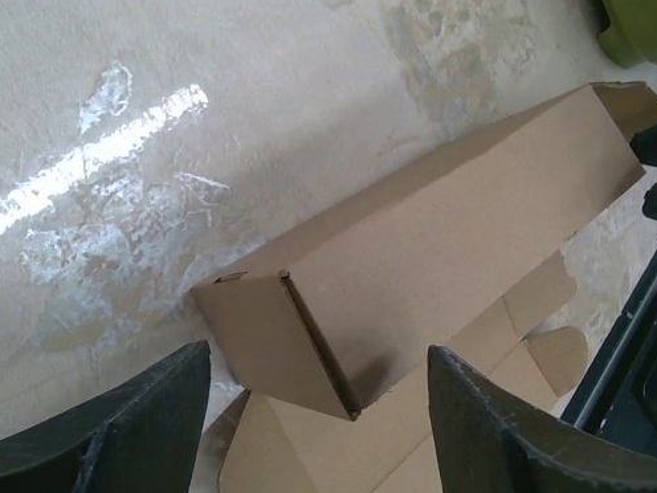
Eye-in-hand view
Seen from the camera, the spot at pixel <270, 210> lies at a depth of 0.25 m.
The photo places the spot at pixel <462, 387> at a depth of 0.10 m.
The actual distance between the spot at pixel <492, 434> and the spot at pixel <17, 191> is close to 0.18 m.
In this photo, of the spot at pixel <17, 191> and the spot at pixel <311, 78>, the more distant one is the spot at pixel <311, 78>.
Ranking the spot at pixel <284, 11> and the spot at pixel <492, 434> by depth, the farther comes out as the spot at pixel <284, 11>.
